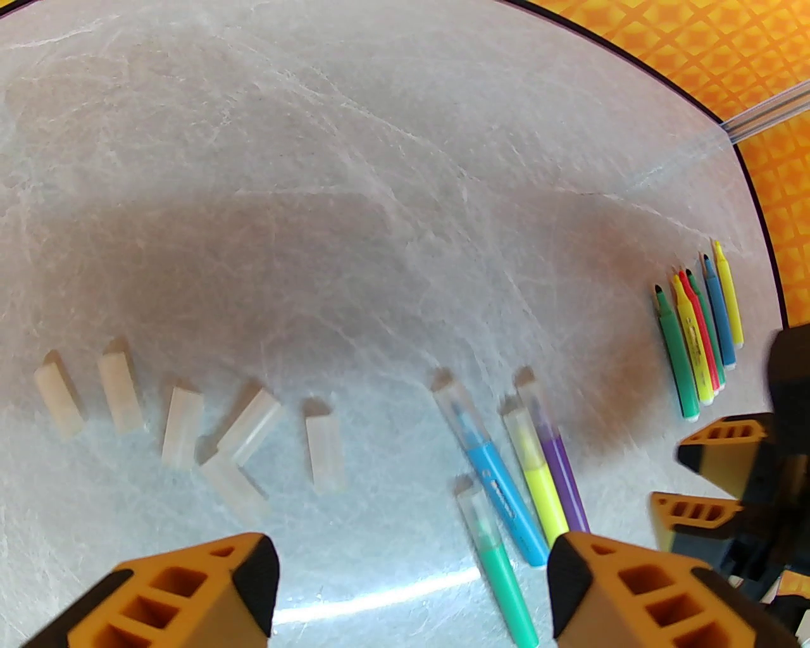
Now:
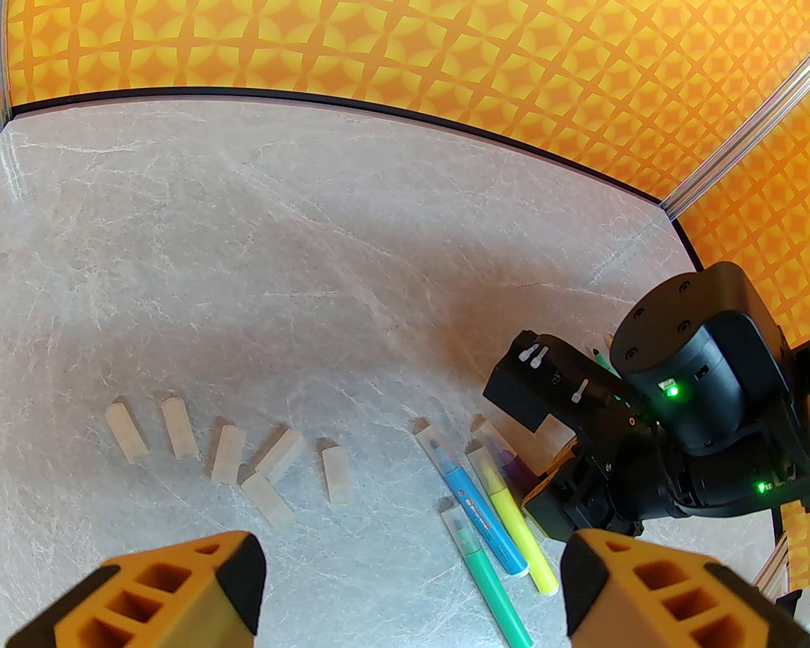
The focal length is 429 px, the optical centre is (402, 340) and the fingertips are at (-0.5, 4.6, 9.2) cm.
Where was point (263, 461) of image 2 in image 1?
[229, 433]
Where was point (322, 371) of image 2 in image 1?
[312, 301]
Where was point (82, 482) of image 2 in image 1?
[22, 464]
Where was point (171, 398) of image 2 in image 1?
[111, 352]
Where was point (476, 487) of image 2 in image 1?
[505, 465]
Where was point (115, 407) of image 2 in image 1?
[46, 369]
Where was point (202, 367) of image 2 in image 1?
[150, 303]
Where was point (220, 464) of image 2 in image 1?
[173, 439]
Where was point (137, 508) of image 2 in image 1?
[81, 494]
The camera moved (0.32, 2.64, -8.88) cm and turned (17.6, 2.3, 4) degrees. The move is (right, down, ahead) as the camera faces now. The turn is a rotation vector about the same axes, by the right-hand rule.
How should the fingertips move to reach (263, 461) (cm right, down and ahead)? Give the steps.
Same point in image 1: (229, 433)
Lens distortion: small
Corrected for the turn = (229, 433) rotated by (-17.6, -2.3, -4) degrees = (197, 605)
Disparity in y = 605 - 461 = 144 px
Pixels from centre = 605 - 340 = 265 px
Depth = (focal length × move down - pixels from centre × move ahead) / disparity = (429 × 2.64 - 265 × (-8.88)) / 144 = (1132.56 - (-2353.2)) / 144 = 3485.76 / 144 = 24.2 cm
Right of the camera ≈ -8.4 cm
Down from the camera ≈ 7.3 cm
Offset = (right, down, depth) - fingertips = (-8.4, 7.3, 24.2) - (-0.5, 4.6, 9.2) = (-7.9, 2.7, 15.0) cm
Is that point where the fingertips would close? no
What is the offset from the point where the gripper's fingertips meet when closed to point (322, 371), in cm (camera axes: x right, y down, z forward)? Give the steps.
Same point in image 1: (312, 301)
Lens distortion: small
Corrected for the turn = (312, 301) rotated by (-17.6, -2.3, -4) degrees = (294, 442)
Disparity in y = 442 - 371 = 71 px
Pixels from centre = 442 - 340 = 102 px
Depth = (focal length × move down - pixels from centre × move ahead) / disparity = (429 × 2.64 - 102 × (-8.88)) / 71 = (1132.56 - (-905.76)) / 71 = 2038.32 / 71 = 28.7 cm
Right of the camera = (x - centre x) × depth / focal length = (322 - 402) × 28.7 / 429 = -5.4 cm
Down from the camera = (y - centre y) × depth / focal length = (371 - 340) × 28.7 / 429 = 2.1 cm
Offset = (right, down, depth) - fingertips = (-5.4, 2.1, 28.7) - (-0.5, 4.6, 9.2) = (-4.9, -2.5, 19.5) cm
Is that point where the fingertips would close? no
